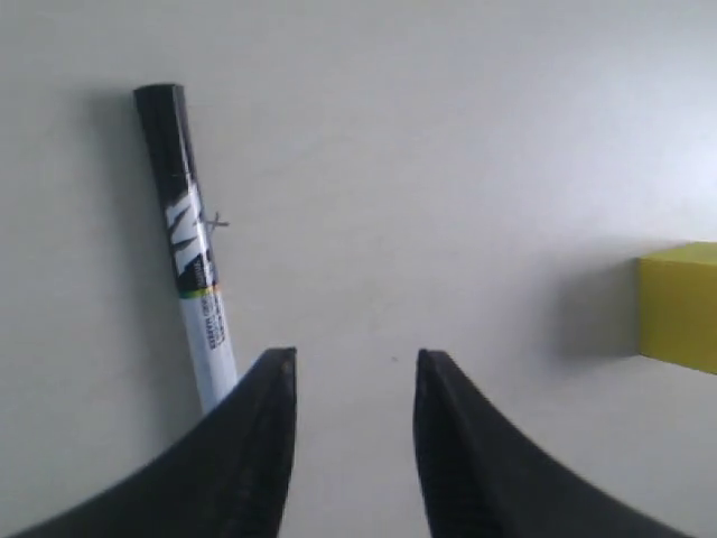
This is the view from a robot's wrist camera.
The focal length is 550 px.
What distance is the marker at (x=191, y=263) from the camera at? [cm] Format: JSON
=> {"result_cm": 20.6}
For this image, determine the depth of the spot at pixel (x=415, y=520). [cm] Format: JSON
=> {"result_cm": 27.4}
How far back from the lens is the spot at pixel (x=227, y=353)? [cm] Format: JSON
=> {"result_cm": 21.9}
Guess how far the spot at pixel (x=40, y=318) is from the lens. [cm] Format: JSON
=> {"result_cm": 19.8}
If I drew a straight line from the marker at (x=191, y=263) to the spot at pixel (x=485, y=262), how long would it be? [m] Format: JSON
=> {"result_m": 0.148}
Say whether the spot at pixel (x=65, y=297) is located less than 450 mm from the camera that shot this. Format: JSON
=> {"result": true}
